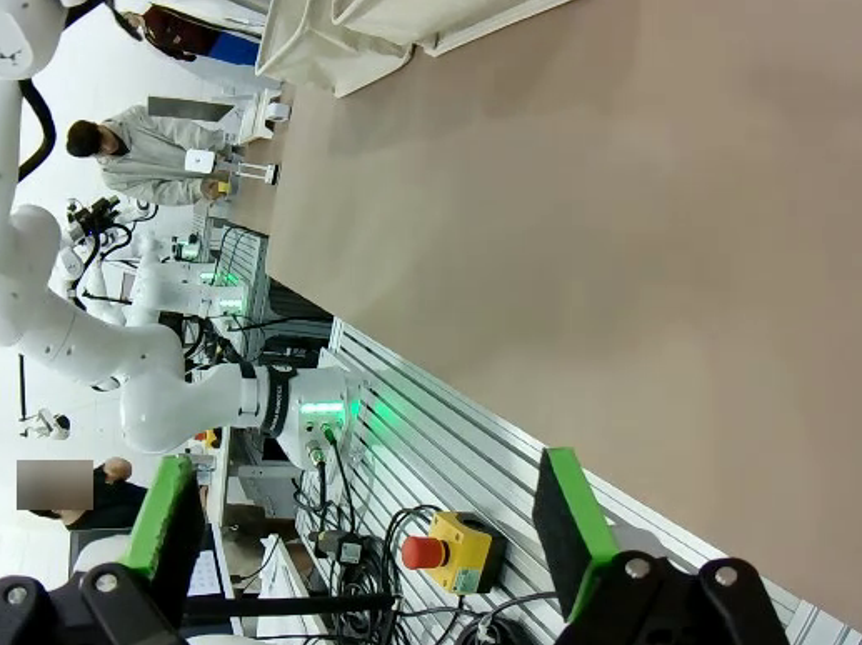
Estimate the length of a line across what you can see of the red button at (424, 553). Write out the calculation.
True span ≈ 4.7 cm
Edge pixels: (402, 553), (446, 553)
Span in the image = 446 − 402 = 44 px
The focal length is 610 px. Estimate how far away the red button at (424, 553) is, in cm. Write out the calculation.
Distance from the camera = focal length × true span ÷ span in the image = 610 × 4.7 ÷ 44 = 65.2 cm
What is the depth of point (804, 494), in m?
0.215
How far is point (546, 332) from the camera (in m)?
0.402
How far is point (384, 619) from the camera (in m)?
0.815
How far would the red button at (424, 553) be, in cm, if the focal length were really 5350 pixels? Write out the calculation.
Distance from the camera = focal length × true span ÷ span in the image = 5350 × 4.7 ÷ 44 = 571.5 cm
